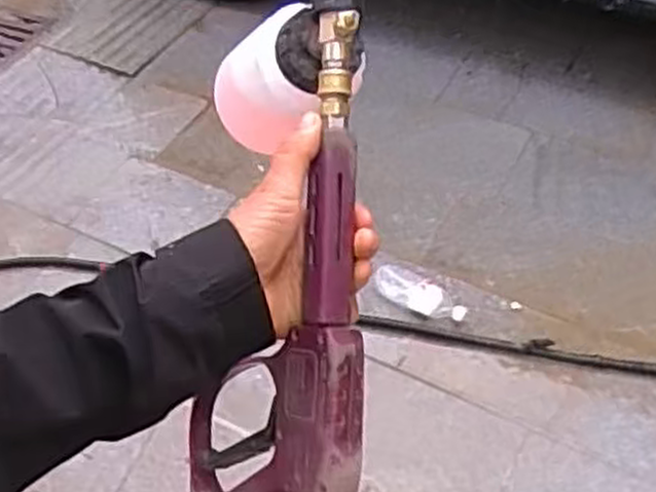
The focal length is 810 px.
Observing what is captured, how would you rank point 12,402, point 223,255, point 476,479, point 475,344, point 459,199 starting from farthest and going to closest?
point 459,199
point 475,344
point 476,479
point 223,255
point 12,402

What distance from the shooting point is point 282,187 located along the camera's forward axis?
52.1 cm

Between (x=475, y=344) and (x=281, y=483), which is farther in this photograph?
(x=475, y=344)

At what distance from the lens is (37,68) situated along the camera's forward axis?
2.581m

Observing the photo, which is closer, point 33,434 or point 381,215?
point 33,434

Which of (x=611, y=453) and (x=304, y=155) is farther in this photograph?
(x=611, y=453)

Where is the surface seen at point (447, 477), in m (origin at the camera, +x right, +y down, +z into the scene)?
(0.242, 0.472, 1.685)

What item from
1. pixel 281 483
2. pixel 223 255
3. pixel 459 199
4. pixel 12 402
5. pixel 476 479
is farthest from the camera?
pixel 459 199

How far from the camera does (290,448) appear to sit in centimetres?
54.3

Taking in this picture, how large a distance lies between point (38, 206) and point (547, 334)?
1.383 m

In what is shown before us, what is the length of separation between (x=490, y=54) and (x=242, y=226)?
225.5 centimetres

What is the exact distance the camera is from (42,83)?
8.360ft

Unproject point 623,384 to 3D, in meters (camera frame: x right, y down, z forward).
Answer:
(0.651, 0.306, 1.831)

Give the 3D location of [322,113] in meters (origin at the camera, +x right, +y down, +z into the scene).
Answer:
(-0.005, -0.090, 0.543)

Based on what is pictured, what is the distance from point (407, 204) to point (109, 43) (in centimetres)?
121.1

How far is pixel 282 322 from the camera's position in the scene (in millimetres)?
538

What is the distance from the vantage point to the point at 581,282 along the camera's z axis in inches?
79.78

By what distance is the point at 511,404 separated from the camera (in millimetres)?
1808

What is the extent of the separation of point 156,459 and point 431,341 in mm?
676

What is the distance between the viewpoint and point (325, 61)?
0.554 meters

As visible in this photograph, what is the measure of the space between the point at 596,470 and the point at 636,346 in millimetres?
351

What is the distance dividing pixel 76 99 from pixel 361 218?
2.196m

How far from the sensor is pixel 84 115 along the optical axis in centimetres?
249.3
